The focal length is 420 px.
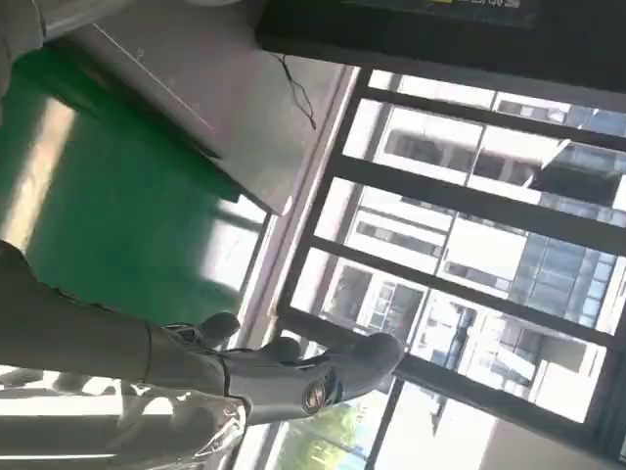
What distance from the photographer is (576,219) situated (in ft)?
8.323

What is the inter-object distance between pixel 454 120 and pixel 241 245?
103.38 inches

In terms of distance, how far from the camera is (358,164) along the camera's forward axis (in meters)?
2.976

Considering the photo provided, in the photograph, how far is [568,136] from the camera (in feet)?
8.984

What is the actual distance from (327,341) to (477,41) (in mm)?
2599

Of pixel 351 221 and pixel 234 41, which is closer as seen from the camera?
pixel 234 41

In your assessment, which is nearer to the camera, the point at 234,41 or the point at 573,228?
the point at 234,41

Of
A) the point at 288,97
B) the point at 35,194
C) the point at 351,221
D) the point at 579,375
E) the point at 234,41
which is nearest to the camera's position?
the point at 35,194

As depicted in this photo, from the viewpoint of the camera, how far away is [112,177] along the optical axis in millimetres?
466

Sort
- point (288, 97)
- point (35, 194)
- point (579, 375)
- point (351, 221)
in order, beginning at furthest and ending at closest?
point (351, 221)
point (579, 375)
point (288, 97)
point (35, 194)

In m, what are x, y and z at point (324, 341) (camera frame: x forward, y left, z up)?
(2.883, -0.072, -0.722)

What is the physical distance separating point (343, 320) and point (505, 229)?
1.182 m

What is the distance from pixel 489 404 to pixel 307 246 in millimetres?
1471

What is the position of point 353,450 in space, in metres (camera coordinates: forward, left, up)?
(2.576, -0.244, -1.314)

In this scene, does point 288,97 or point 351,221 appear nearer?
point 288,97

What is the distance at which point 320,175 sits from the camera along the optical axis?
3058 millimetres

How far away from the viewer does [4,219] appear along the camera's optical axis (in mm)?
362

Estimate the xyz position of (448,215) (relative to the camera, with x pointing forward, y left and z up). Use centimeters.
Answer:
(286.0, -89.0, 12.6)

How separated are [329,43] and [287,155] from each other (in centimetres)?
33.1

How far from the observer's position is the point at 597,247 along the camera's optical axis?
2.500m

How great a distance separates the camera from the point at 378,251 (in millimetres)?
2932

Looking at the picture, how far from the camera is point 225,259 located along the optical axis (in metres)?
0.780

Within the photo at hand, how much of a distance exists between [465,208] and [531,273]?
1.812 ft
